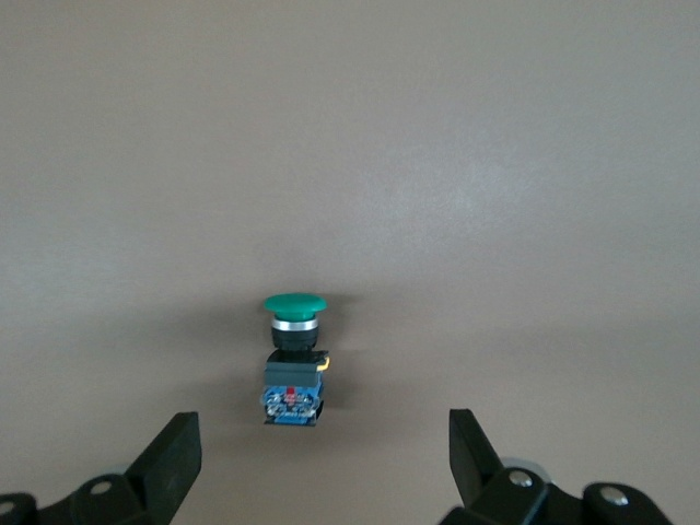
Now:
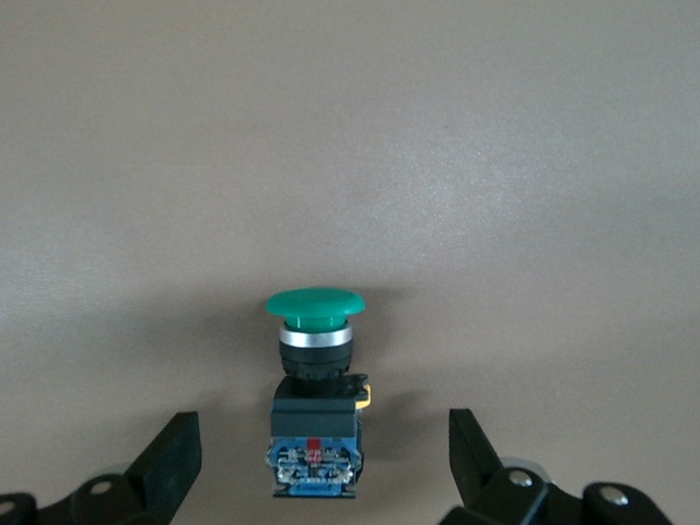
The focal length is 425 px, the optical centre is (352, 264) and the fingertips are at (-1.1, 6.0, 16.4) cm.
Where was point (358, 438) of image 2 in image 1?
[320, 389]
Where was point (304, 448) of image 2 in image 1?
[284, 393]
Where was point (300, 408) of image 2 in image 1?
[283, 368]
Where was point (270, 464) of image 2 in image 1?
[263, 403]
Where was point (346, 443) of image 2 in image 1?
[311, 391]
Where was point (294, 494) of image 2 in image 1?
[277, 422]
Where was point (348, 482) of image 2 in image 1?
[311, 416]
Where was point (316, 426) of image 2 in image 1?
[293, 379]
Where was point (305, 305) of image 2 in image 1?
[287, 304]
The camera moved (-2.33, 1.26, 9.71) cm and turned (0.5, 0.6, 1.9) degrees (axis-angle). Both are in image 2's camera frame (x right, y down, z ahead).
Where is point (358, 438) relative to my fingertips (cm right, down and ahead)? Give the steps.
Same point in image 1: (320, 389)
Lens distortion: small
Corrected for the turn = (320, 389) rotated by (-0.5, -0.6, -1.9) degrees = (320, 394)
Parallax in y = 394 − 438 = -44 px
Pixels from centre = 394 − 264 = 130 px
Depth = (focal length × move down − pixels from centre × move ahead) / parallax = (425 × 1.26 − 130 × 9.71) / (-44) = (535.5 − 1262.3) / (-44) = -726.8 / (-44) = 16.5 cm
Right of the camera = (x − centre x) × depth / focal length = (358 − 352) × 16.5 / 425 = 0.2 cm
Down from the camera = (y − centre y) × depth / focal length = (438 − 264) × 16.5 / 425 = 6.8 cm
From the fingertips = (right, down, depth) − fingertips = (0.2, 6.8, 16.5) − (-1.1, 6.0, 16.4) = (1.3, 0.8, 0.1) cm
Between the fingers? yes
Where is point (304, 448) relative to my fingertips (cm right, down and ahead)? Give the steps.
Same point in image 1: (284, 393)
Lens distortion: small
Corrected for the turn = (284, 393) rotated by (-0.5, -0.6, -1.9) degrees = (284, 400)
Parallax in y = 400 − 448 = -48 px
Pixels from centre = 400 − 264 = 136 px
Depth = (focal length × move down − pixels from centre × move ahead) / parallax = (425 × 1.26 − 136 × 9.71) / (-48) = (535.5 − 1320.56) / (-48) = -785.06 / (-48) = 16.4 cm
Right of the camera = (x − centre x) × depth / focal length = (304 − 352) × 16.4 / 425 = -1.9 cm
Down from the camera = (y − centre y) × depth / focal length = (448 − 264) × 16.4 / 425 = 7.1 cm
From the fingertips = (right, down, depth) − fingertips = (-1.9, 7.1, 16.4) − (-1.1, 6.0, 16.4) = (-0.8, 1.1, 0.0) cm
Between the fingers? maybe
